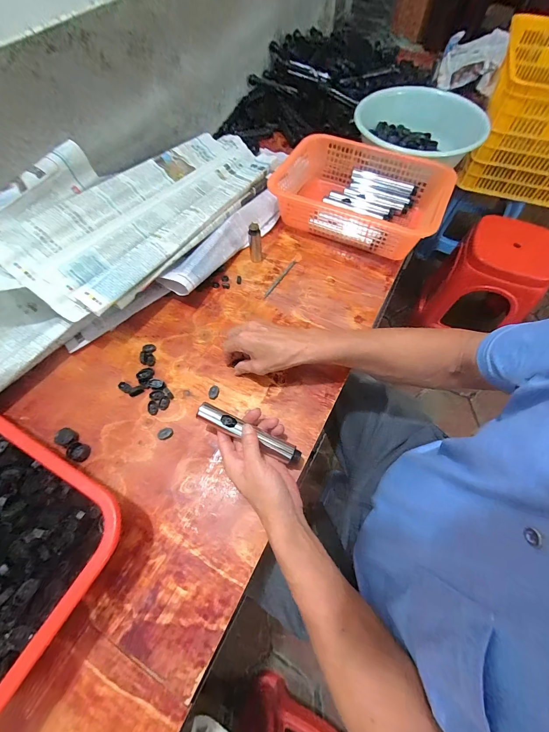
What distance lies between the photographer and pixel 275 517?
1.113ft

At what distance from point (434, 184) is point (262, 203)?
36.6 cm

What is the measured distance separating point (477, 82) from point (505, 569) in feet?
4.174

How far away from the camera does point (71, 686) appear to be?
0.318m

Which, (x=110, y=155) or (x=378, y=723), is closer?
(x=378, y=723)

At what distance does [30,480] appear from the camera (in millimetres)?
338

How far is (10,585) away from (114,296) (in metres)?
0.366

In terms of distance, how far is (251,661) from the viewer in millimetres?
806

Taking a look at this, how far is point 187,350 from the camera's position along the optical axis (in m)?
0.515

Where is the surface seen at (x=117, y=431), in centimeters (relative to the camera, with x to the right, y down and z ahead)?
(-23.7, 10.0, 44.8)

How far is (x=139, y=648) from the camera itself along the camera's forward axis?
0.334m

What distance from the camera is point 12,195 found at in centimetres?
46.2

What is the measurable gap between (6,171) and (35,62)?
161 mm

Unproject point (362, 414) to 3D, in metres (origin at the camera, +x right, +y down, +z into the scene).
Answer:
(0.172, 0.094, 0.576)

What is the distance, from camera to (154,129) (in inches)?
25.39

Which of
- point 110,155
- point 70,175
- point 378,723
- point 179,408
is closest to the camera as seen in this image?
point 378,723

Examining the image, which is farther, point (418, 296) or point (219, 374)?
point (418, 296)

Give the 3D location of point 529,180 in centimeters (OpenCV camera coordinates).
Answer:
(81.1, -59.0, 94.2)

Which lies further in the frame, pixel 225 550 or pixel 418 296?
pixel 418 296

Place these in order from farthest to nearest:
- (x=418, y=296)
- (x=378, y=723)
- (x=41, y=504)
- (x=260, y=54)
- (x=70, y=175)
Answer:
(x=418, y=296)
(x=260, y=54)
(x=70, y=175)
(x=41, y=504)
(x=378, y=723)

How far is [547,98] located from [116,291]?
3.791 ft

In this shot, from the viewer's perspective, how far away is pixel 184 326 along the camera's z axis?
1.761ft

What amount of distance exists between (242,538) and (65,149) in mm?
677
